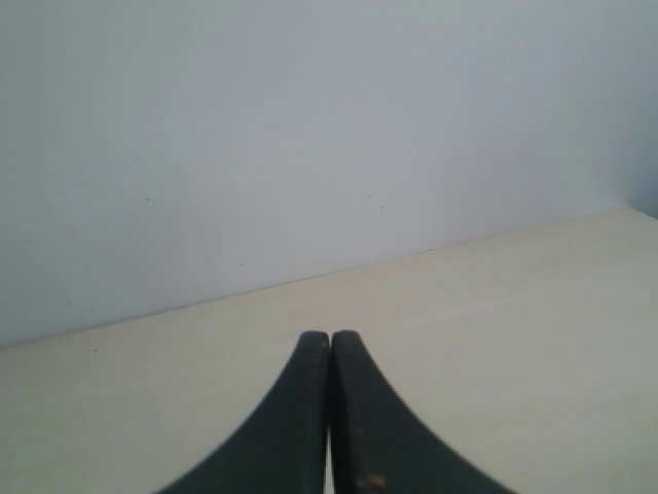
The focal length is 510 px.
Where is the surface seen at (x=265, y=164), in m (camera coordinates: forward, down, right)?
(0.671, -0.083, -0.081)

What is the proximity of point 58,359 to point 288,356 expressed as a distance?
1.074 feet

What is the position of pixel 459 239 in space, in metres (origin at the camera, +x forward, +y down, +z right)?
(0.734, 0.018, 0.191)

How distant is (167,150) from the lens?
2.147 feet

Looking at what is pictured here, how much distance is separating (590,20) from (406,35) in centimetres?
22.9

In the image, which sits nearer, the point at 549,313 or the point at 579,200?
the point at 549,313

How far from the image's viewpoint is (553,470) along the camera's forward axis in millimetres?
353

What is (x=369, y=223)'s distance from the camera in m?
0.715

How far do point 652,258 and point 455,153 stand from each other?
0.260 m

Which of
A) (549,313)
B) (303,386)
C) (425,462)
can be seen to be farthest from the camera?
(549,313)

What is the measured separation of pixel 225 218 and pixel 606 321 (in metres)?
0.467

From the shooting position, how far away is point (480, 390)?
0.441 m

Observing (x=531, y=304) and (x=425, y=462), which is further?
(x=531, y=304)

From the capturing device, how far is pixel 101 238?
692 mm

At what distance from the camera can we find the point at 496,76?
650 millimetres

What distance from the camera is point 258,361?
1.823 feet

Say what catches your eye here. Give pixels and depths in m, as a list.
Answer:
- table [534,309]: 0.539 m

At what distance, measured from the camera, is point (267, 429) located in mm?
76
